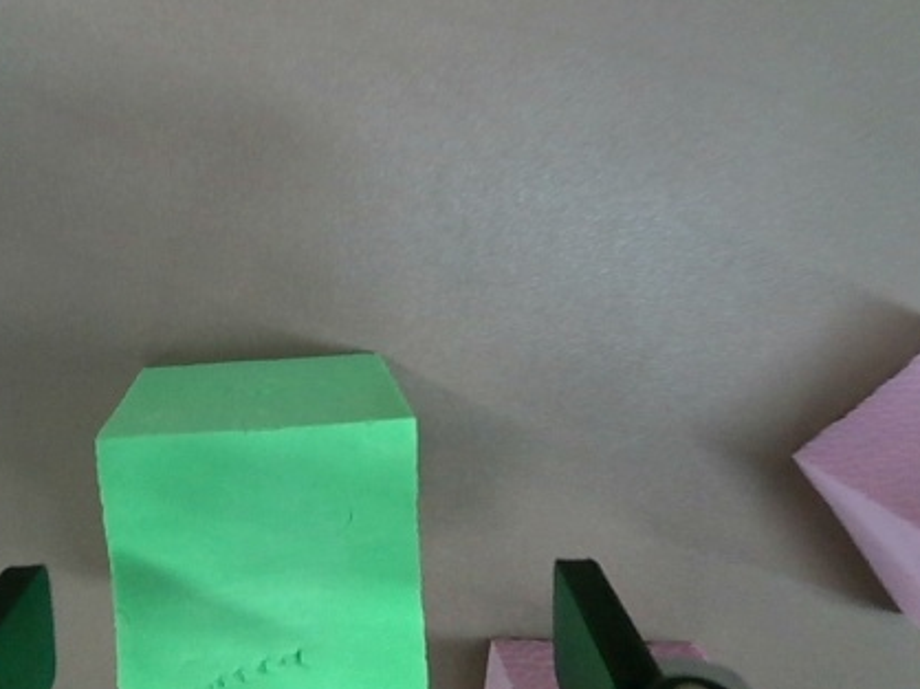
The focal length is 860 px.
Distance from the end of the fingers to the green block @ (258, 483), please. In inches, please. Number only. 0.8
